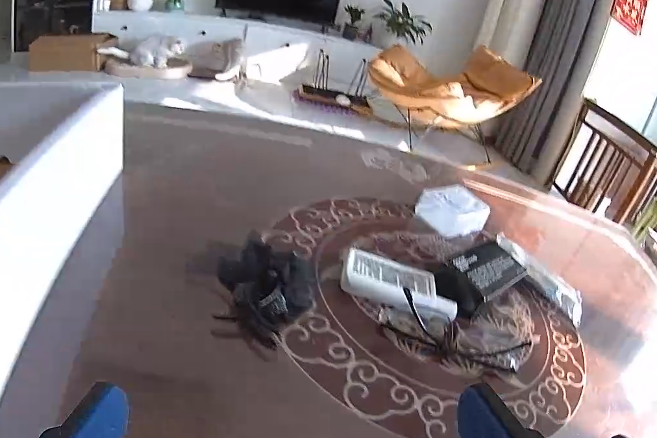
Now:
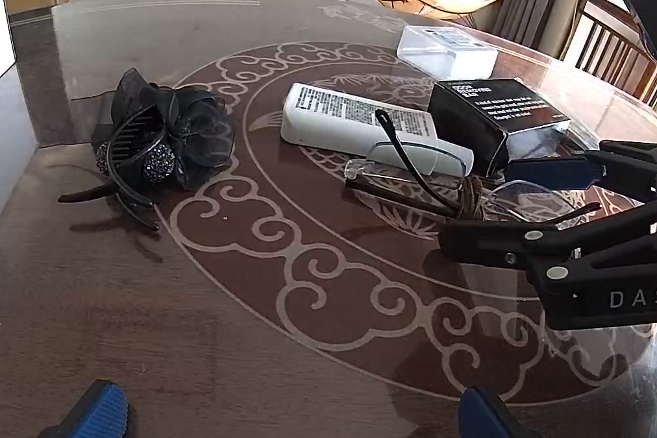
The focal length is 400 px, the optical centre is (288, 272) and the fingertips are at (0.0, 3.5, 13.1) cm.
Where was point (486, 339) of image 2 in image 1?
[450, 418]
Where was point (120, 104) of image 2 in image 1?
[251, 261]
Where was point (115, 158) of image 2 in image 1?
[255, 300]
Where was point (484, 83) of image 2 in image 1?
[474, 251]
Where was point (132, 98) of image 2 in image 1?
[259, 259]
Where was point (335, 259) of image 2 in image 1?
[373, 371]
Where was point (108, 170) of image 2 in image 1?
[250, 306]
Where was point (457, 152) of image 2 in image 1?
[447, 309]
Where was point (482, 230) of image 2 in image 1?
[456, 356]
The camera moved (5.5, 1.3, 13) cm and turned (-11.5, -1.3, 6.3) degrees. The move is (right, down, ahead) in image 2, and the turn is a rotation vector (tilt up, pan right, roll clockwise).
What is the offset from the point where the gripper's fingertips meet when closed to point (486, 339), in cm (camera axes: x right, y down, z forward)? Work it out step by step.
In image 1: (450, 418)
Lens distortion: too large to triangulate
Depth ≈ 14.4 cm
Right of the camera ≈ 7.9 cm
Down from the camera ≈ 2.6 cm
From the fingertips = (right, down, depth) - fingertips = (7.9, 2.6, 14.4) - (0.0, 3.5, 13.1) = (7.9, -0.9, 1.3) cm
Is that point where the fingertips would close? no
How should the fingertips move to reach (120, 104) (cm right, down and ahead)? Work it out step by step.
In image 1: (251, 261)
Lens distortion: too large to triangulate
Depth ≈ 17.0 cm
Right of the camera ≈ -8.2 cm
Down from the camera ≈ -8.2 cm
From the fingertips = (right, down, depth) - fingertips = (-8.2, -8.2, 17.0) - (0.0, 3.5, 13.1) = (-8.2, -11.7, 3.9) cm
Is that point where the fingertips would close? no
